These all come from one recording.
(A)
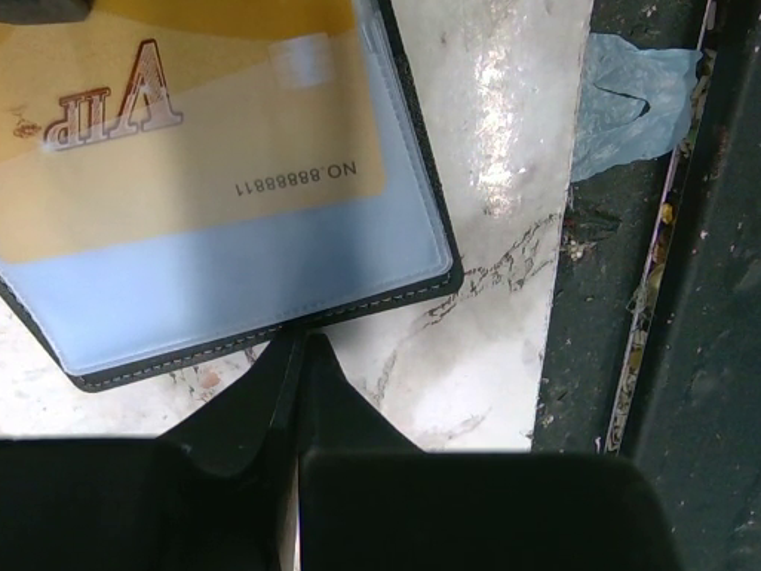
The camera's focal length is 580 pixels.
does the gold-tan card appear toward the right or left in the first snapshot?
Left
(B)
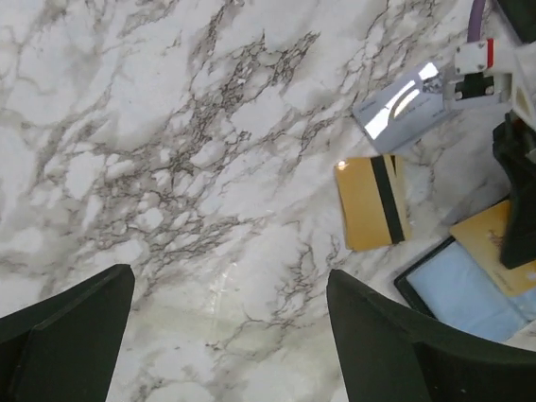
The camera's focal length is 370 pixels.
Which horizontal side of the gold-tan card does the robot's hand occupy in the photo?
Left
